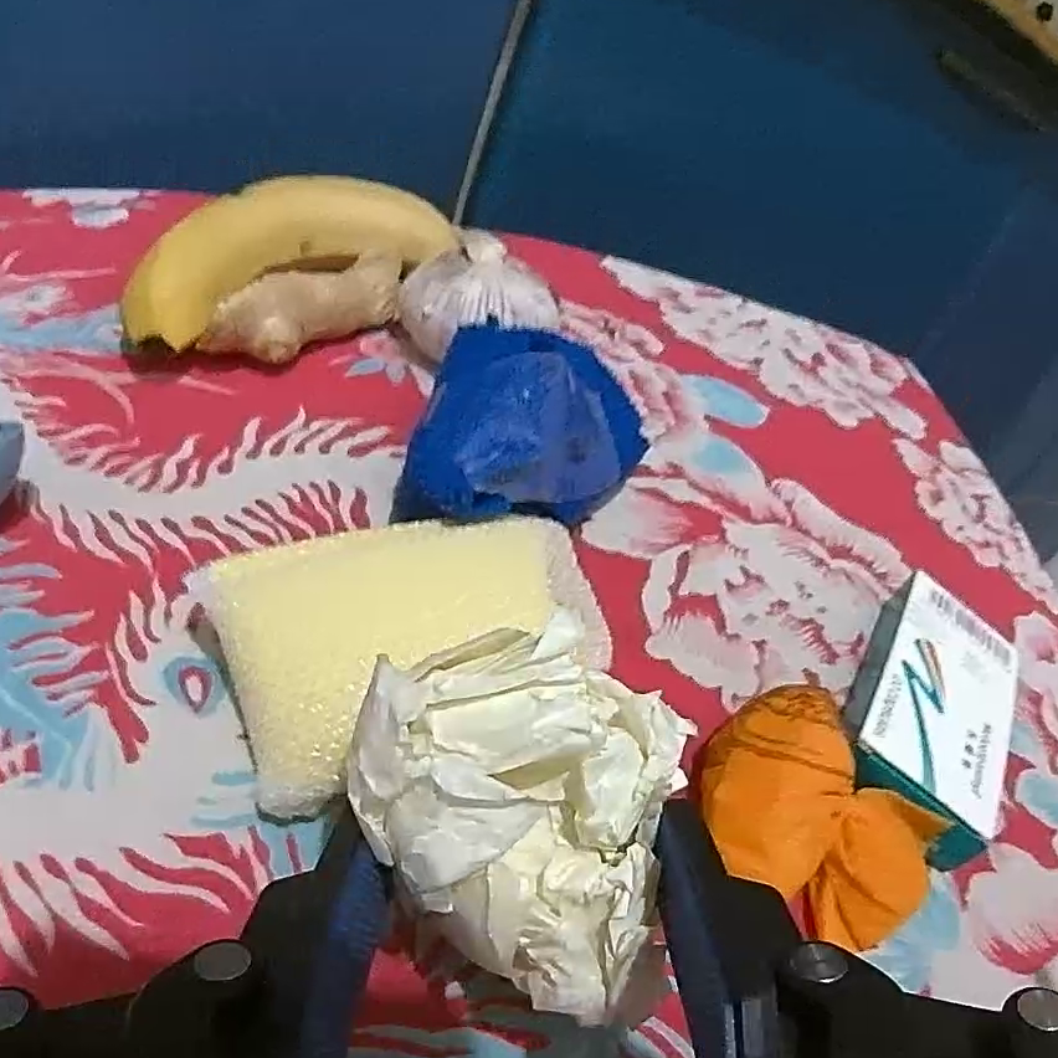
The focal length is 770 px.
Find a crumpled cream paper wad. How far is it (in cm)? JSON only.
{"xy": [523, 800], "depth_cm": 10.2}
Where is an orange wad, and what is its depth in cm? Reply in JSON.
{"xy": [809, 825], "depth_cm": 15.3}
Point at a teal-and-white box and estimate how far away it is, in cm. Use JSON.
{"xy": [939, 725], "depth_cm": 18.8}
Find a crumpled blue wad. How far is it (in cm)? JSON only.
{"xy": [523, 440], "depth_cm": 19.0}
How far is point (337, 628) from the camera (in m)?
0.149
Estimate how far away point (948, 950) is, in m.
0.167
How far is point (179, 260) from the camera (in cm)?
20.6
